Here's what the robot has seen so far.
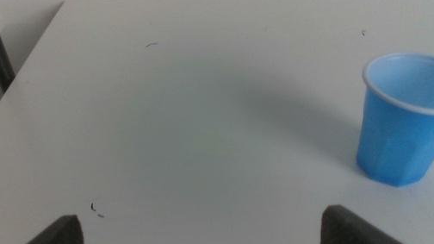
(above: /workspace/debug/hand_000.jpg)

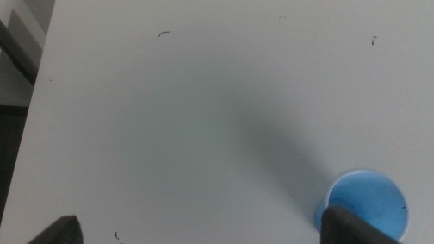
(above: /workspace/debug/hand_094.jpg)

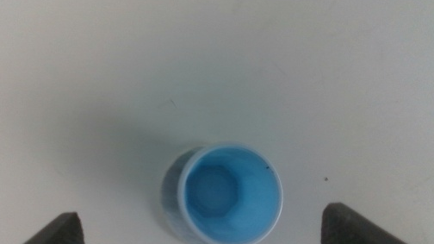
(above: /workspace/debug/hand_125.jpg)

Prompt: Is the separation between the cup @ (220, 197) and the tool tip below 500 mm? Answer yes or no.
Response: Yes.

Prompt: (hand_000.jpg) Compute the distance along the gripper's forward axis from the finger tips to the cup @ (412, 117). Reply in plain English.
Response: The cup @ (412, 117) lies ahead of the gripper tips, along the gripper axis, by 127 mm.

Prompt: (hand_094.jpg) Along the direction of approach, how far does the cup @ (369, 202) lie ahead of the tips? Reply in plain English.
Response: Measured along the approach axis, the fingertips are short of the cup @ (369, 202) by 212 mm.

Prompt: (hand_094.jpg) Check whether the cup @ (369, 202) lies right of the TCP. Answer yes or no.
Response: Yes.

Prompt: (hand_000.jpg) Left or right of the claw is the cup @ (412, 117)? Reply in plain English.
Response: The side of the gripper that the cup @ (412, 117) is on is the right.

